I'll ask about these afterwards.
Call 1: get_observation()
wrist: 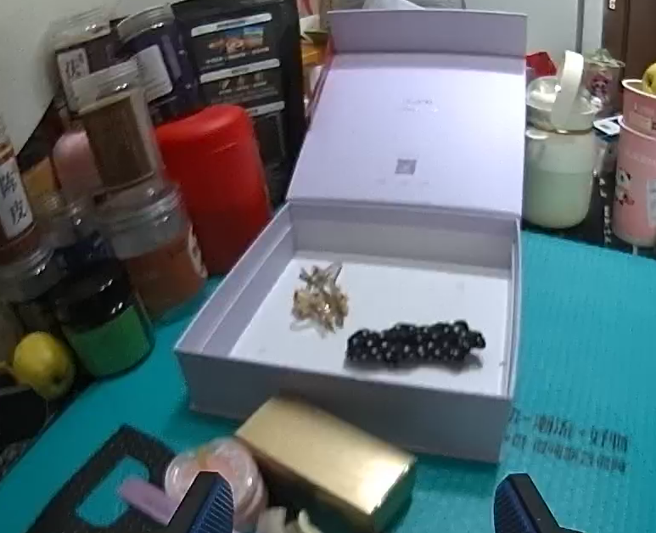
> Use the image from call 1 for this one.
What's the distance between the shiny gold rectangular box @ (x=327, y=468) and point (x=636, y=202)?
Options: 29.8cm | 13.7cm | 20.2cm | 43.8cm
43.8cm
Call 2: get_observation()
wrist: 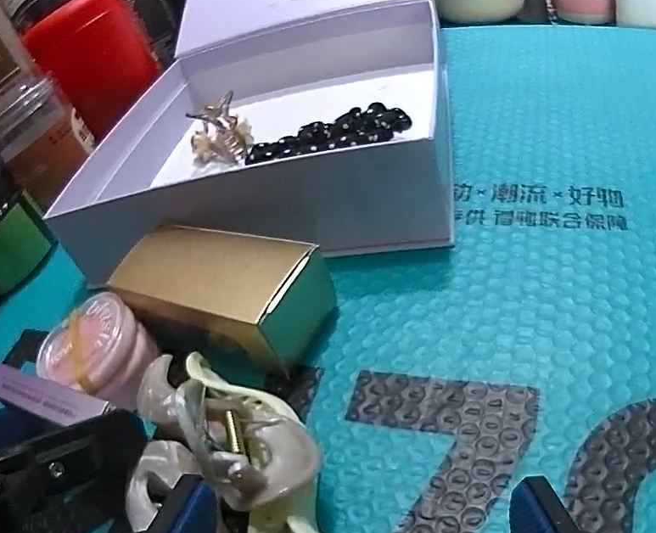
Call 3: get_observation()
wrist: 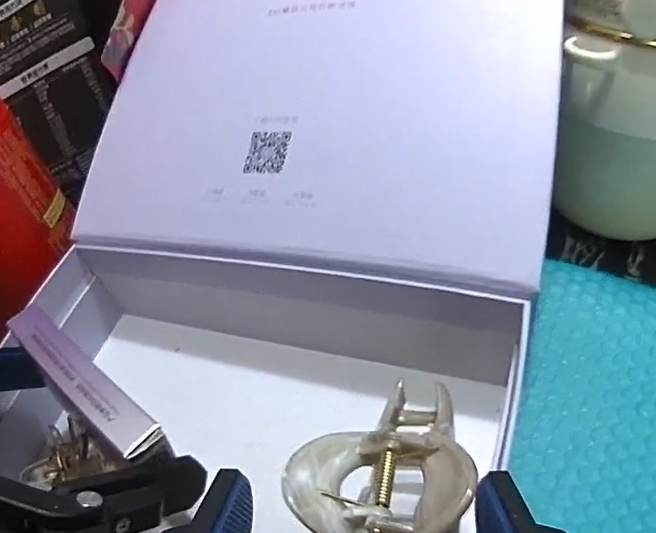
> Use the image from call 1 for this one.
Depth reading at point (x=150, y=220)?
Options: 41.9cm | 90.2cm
41.9cm
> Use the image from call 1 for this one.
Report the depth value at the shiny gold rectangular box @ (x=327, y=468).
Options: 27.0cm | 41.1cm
27.0cm
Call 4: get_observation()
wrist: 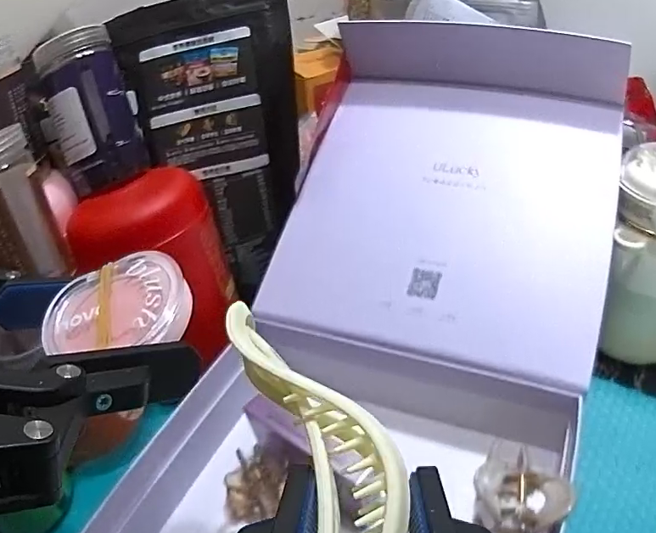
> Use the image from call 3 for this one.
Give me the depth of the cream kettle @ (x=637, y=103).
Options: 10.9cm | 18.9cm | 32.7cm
18.9cm
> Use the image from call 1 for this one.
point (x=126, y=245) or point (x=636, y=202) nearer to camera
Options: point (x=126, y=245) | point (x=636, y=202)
point (x=126, y=245)
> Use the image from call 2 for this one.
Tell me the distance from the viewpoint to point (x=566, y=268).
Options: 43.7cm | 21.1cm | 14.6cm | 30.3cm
21.1cm
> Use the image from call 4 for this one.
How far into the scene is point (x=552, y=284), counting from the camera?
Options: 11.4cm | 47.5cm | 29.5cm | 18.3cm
29.5cm
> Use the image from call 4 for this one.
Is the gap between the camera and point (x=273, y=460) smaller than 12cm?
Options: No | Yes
No
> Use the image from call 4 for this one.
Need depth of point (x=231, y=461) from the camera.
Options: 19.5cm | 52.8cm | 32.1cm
32.1cm
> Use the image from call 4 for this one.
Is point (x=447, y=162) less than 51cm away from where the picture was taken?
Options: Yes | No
Yes
